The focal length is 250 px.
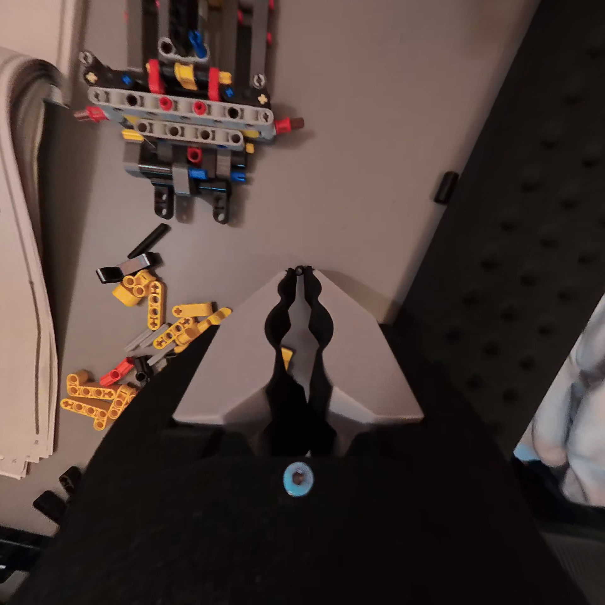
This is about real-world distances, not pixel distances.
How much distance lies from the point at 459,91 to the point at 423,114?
23 millimetres

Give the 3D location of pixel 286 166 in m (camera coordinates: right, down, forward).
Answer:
(-0.010, -0.081, 0.151)

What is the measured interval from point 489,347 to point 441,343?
0.089 feet

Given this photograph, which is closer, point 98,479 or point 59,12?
point 98,479

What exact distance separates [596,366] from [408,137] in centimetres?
20.3

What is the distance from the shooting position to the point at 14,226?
0.14 meters

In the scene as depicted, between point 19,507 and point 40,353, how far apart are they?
0.13m

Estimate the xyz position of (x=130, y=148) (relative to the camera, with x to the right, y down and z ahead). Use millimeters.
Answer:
(-85, -76, 125)

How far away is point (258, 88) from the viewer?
0.405 feet

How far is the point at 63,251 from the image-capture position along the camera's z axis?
0.16 m

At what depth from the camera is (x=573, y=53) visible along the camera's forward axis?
12.3 centimetres

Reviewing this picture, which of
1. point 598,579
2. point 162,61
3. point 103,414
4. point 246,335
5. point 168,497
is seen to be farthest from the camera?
point 598,579

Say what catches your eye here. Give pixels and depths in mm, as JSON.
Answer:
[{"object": "partly built chassis", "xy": [183, 124], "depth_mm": 131}, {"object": "grey table", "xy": [343, 196], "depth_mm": 153}]

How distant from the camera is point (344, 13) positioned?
0.14 meters

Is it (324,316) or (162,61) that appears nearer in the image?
(324,316)

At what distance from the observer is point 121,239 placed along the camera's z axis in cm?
15.9

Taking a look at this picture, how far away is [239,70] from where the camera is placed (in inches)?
5.46

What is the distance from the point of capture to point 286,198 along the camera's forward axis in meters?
0.15
